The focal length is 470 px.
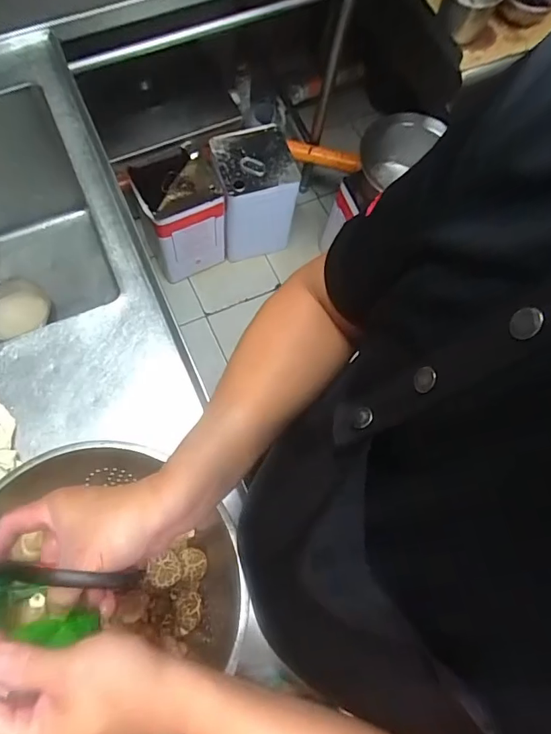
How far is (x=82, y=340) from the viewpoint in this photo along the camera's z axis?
2.361 feet

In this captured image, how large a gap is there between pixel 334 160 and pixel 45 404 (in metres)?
1.330

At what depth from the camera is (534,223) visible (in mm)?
228

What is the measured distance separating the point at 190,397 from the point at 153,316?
150mm

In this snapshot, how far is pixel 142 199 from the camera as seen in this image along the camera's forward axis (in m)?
1.454

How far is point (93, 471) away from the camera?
0.569 metres

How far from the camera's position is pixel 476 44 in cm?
109.3

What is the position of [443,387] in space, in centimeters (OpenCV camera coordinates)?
(8.8, 1.2, 25.7)

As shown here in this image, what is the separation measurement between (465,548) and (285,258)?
169.1 centimetres

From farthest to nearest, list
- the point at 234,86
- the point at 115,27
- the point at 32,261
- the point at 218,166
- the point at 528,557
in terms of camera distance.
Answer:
1. the point at 234,86
2. the point at 218,166
3. the point at 32,261
4. the point at 115,27
5. the point at 528,557

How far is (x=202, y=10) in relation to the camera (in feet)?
3.520

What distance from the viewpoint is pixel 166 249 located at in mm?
1489

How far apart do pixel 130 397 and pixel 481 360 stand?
1.845 ft

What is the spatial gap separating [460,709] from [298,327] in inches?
11.08

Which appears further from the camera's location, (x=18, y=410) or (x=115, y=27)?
(x=115, y=27)

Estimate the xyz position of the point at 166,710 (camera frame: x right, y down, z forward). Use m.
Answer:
(-0.066, 0.209, 0.268)

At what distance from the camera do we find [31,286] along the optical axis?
1.096 metres

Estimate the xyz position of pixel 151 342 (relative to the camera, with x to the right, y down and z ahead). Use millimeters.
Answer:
(-200, -36, 731)

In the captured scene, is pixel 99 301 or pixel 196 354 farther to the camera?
pixel 196 354

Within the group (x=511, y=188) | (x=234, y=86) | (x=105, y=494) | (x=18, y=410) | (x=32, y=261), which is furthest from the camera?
(x=234, y=86)

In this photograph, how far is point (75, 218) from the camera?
1.180 metres

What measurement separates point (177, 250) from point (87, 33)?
0.618m

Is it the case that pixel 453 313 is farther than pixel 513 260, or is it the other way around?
pixel 453 313
